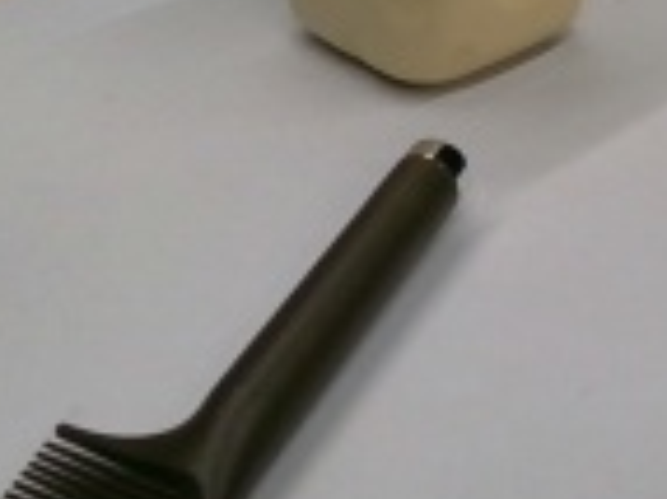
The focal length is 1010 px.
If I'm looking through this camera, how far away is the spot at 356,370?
0.222 m.
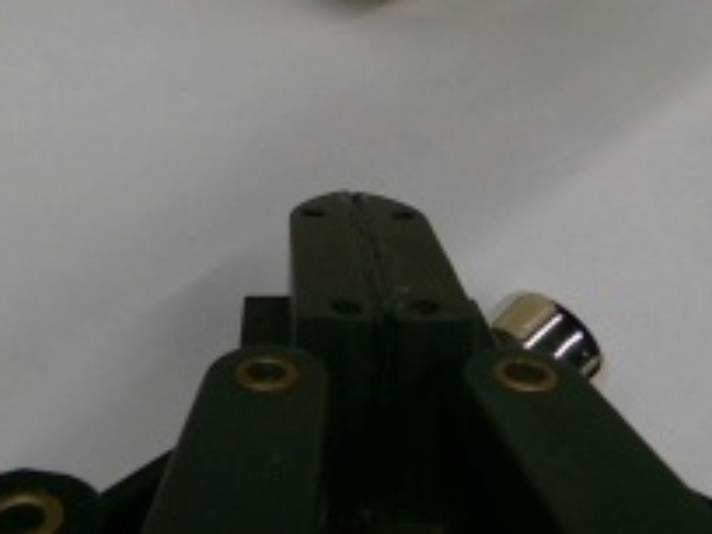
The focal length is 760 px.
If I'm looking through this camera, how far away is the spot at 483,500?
0.070 m.
